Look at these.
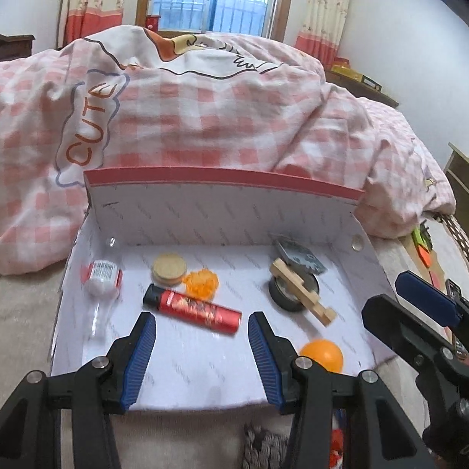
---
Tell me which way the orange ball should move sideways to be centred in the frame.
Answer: left
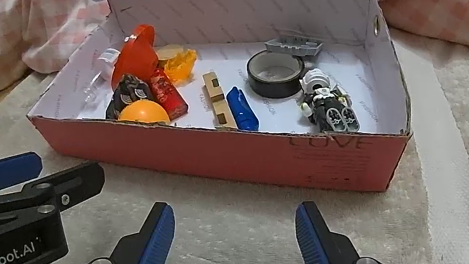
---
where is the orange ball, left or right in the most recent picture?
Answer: left
